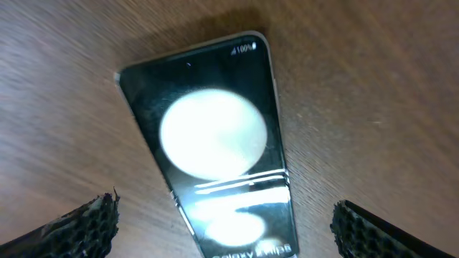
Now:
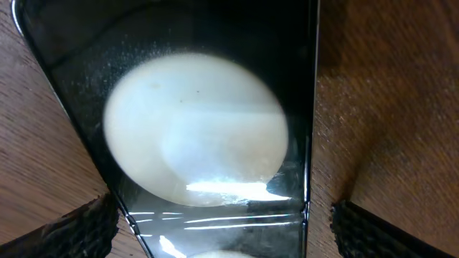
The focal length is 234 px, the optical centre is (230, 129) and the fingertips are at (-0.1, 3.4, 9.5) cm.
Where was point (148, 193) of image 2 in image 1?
[184, 173]
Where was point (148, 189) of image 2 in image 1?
[184, 170]
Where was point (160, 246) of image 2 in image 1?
[194, 214]
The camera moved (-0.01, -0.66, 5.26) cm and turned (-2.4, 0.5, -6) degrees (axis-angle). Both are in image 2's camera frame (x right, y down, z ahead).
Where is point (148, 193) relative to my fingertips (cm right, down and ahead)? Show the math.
In image 1: (184, 173)
Lens distortion: small
Without the rotation = (184, 173) rotated by (2.4, -0.5, 6) degrees = (178, 158)
Disparity in y = 158 - 193 = -35 px
Pixels from centre = 158 - 129 = 29 px
Depth = (focal length * move down - pixels from centre * move ahead) / disparity = (234 * (-0.66) - 29 * 5.26) / (-35) = (-154.44 - 152.54) / (-35) = -306.98 / (-35) = 8.8 cm
Right of the camera = (x - centre x) * depth / focal length = (148 - 230) * 8.8 / 234 = -3.1 cm
Down from the camera = (y - centre y) * depth / focal length = (193 - 129) * 8.8 / 234 = 2.4 cm
From the fingertips = (right, down, depth) - fingertips = (-3.1, 2.4, 8.8) - (-0.1, 3.4, 9.5) = (-3.0, -1.0, -0.7) cm
If I closed now, would that point be between the fingertips? maybe
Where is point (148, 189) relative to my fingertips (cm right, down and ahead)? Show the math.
In image 1: (184, 170)
Lens distortion: small
Without the rotation = (184, 170) rotated by (2.4, -0.5, 6) degrees = (179, 155)
Disparity in y = 155 - 189 = -34 px
Pixels from centre = 155 - 129 = 26 px
Depth = (focal length * move down - pixels from centre * move ahead) / disparity = (234 * (-0.66) - 26 * 5.26) / (-34) = (-154.44 - 136.76) / (-34) = -291.2 / (-34) = 8.6 cm
Right of the camera = (x - centre x) * depth / focal length = (148 - 230) * 8.6 / 234 = -3.0 cm
Down from the camera = (y - centre y) * depth / focal length = (189 - 129) * 8.6 / 234 = 2.2 cm
From the fingertips = (right, down, depth) - fingertips = (-3.0, 2.2, 8.6) - (-0.1, 3.4, 9.5) = (-2.9, -1.2, -0.9) cm
If I closed now, would that point be between the fingertips? maybe
